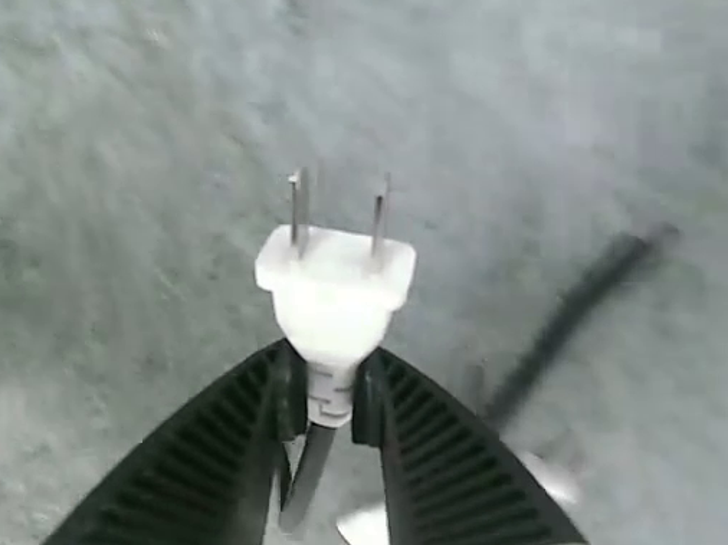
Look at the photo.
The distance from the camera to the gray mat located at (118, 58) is 7.3 inches.
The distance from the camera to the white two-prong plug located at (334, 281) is 4.3 inches.
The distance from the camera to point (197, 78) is 7.4 inches.
